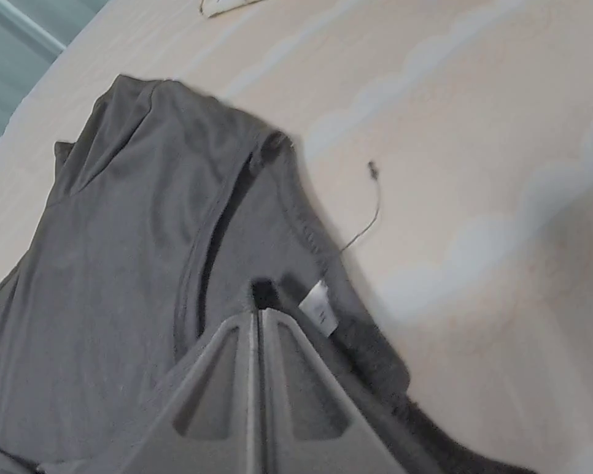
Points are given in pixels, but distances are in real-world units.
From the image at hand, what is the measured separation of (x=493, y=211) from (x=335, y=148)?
68 mm

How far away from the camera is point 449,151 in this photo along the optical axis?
0.11 m

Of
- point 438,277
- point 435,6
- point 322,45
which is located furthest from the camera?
point 322,45

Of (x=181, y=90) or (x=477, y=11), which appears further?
(x=181, y=90)

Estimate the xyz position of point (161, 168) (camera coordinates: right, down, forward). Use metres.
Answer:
(-0.083, -0.040, 0.182)

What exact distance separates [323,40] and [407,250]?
12.7cm

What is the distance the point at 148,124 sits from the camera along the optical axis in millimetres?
206

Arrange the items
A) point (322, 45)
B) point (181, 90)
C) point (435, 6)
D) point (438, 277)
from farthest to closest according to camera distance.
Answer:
1. point (181, 90)
2. point (322, 45)
3. point (435, 6)
4. point (438, 277)

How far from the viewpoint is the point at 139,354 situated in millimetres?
147

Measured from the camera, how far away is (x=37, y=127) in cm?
51.0

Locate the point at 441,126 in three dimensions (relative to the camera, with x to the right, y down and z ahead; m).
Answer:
(0.057, -0.040, 0.113)

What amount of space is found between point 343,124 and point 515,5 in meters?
0.10

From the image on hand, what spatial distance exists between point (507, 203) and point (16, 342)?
0.35 m

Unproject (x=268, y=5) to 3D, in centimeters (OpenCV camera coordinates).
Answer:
(-1.7, -17.5, 20.1)

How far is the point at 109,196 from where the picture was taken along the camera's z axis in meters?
0.21

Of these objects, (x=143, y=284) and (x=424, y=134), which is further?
(x=143, y=284)

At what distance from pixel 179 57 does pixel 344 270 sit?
0.25m

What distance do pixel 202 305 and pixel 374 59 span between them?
14.1 centimetres

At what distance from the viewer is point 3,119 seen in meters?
1.29

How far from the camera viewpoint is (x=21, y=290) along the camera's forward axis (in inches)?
9.26

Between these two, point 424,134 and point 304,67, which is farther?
point 304,67

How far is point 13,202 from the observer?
393 mm

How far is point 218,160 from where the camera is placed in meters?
0.15
